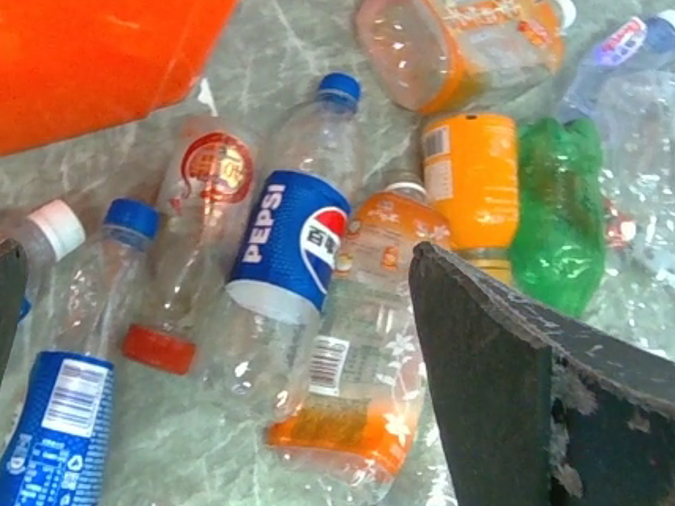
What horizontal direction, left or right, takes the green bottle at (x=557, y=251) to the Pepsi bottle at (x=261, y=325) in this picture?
Left.

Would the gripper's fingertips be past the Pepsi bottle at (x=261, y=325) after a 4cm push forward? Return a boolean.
False

